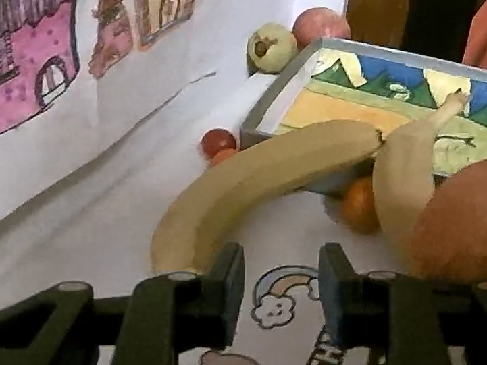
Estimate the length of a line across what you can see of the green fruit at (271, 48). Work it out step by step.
Physical span ≈ 5.4 cm
Edge pixels: (246, 48), (297, 48)
Span in the image = 297 - 246 = 51 px
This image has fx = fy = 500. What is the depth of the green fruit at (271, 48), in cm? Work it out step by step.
Distance = focal length · physical span / span in the image = 500 · 5.4 / 51 = 52.9 cm
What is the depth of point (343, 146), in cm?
28.7
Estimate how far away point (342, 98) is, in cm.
48.7
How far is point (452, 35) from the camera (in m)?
0.810
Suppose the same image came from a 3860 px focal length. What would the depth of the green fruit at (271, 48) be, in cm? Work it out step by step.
Distance = focal length · physical span / span in the image = 3860 · 5.4 / 51 = 408.7 cm
